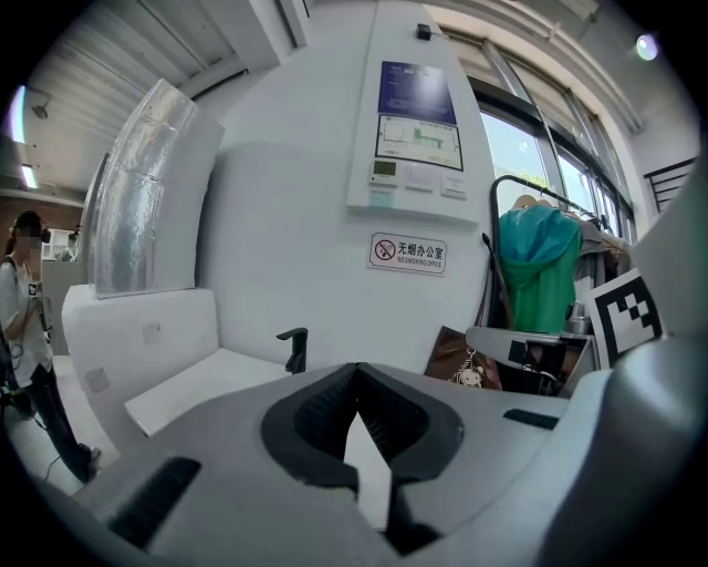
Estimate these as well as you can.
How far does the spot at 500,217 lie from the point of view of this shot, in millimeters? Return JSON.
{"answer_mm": 477}
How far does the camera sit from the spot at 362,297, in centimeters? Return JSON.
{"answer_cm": 52.2}
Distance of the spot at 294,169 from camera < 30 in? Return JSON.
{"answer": true}
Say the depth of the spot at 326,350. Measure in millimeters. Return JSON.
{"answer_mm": 534}
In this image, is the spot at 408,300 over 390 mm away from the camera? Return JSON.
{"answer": true}
